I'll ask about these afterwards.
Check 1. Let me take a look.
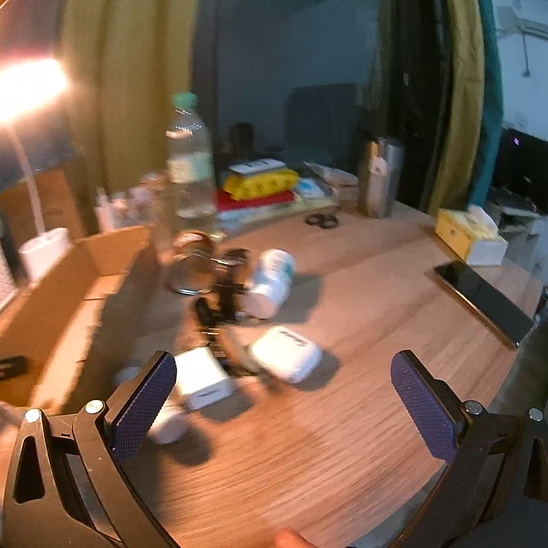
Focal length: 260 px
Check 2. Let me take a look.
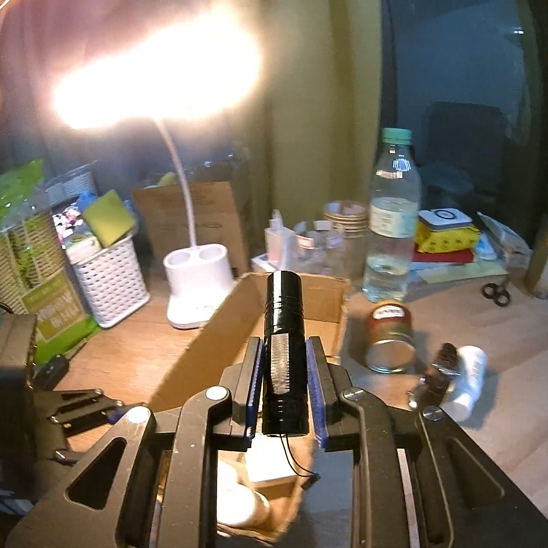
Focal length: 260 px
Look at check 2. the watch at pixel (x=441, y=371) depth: 18.1 cm
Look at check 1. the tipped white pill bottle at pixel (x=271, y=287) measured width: 4.2 cm
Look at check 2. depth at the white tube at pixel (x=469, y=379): 18.5 cm
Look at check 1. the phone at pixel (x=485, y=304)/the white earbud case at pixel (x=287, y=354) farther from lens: the phone
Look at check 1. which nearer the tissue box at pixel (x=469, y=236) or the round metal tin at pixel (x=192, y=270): the round metal tin
